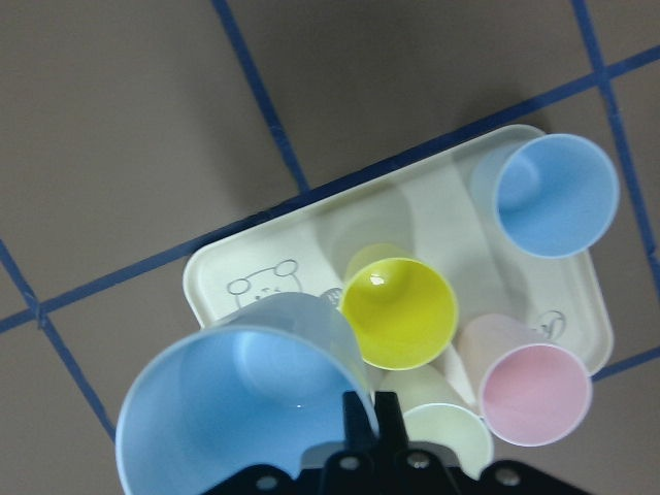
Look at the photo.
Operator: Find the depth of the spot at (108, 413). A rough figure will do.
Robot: 38 centimetres.
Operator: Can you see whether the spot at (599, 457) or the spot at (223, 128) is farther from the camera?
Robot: The spot at (599, 457).
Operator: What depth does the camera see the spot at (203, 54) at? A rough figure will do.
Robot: 32 centimetres.
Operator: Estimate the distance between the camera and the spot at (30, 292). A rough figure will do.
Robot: 36 centimetres.
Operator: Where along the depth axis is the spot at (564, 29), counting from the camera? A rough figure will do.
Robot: 33 centimetres.
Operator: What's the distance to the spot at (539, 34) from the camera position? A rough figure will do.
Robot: 33 centimetres.
